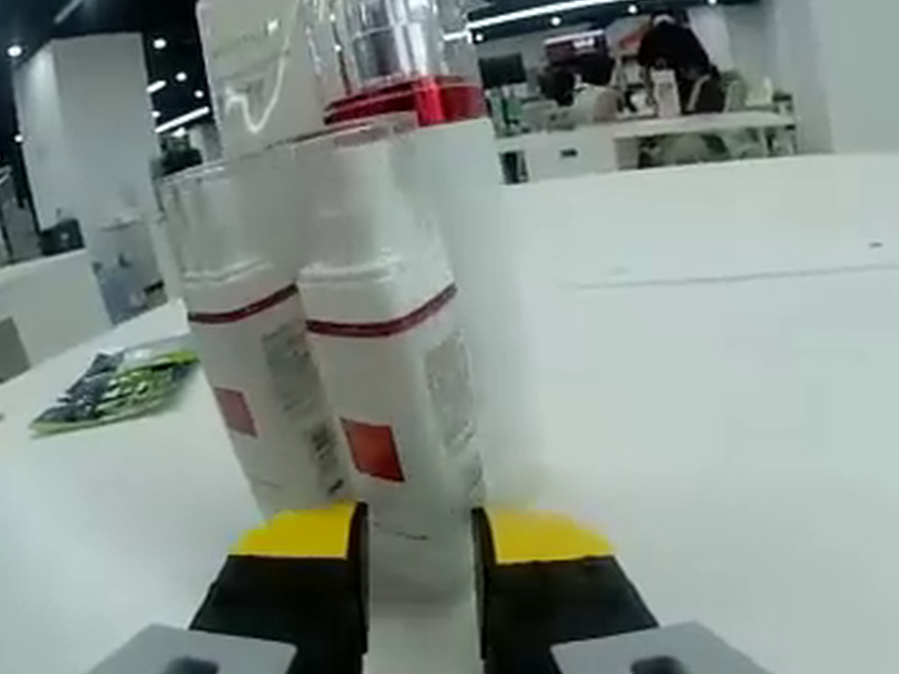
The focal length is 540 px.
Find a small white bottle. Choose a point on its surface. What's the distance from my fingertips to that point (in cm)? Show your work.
Where the fingertips would meet: pixel (465, 491), depth ≈ 12.8 cm
Small white bottle: pixel (373, 285), depth ≈ 10.2 cm
Forward = object depth - fingertip depth = 10.2 - 12.8 = -2.6 cm
Right of the fingertips ≈ -2.0 cm
Down from the fingertips ≈ -5.3 cm
Total distance = sqrt(forward^2 + right^2 + down^2) = sqrt((-2.6)^2 + (-2.0)^2 + (-5.3)^2) = 6.2 cm
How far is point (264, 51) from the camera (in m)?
0.15
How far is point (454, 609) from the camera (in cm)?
13.1
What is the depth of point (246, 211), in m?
0.14
